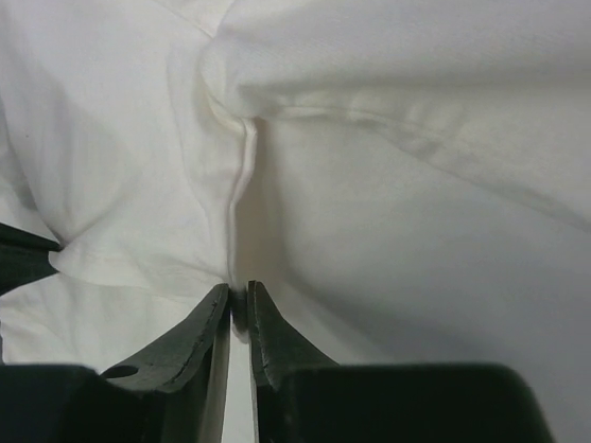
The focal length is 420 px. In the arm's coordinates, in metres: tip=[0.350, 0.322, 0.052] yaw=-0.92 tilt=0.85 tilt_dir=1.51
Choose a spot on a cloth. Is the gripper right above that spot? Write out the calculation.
Cloth: at (361, 146)
Going straight down, the gripper lands at: (262, 278)
Error right in the image ≈ 0.039 m
Error up in the image ≈ 0.052 m
Image right, in the arm's axes = (cos(yaw), sin(yaw)) = (cos(-0.92), sin(-0.92)) = (0.606, -0.796)
Image up, in the arm's axes = (-sin(yaw), cos(yaw)) = (0.796, 0.606)
Move = error right × image right + error up × image up = 0.039 × (0.606, -0.796) + 0.052 × (0.796, 0.606) = (0.065, 0.000) m
New position = tip + move = (0.350, 0.322) + (0.065, 0.000) = (0.415, 0.322) m
Length of the move = √(0.065² + 0.000²) = 0.065 m
Lined up (within 0.02 m)? 0.065 ≥ 0.02, so no
